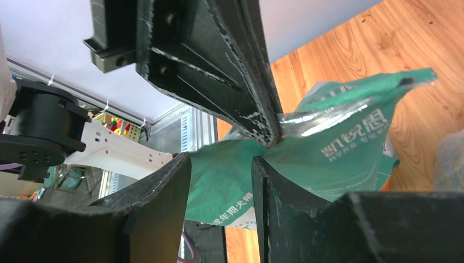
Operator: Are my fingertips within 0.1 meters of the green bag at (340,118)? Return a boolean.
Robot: True
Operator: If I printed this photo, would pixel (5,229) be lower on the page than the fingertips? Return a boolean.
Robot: True
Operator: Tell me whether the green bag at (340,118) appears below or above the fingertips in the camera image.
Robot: Above
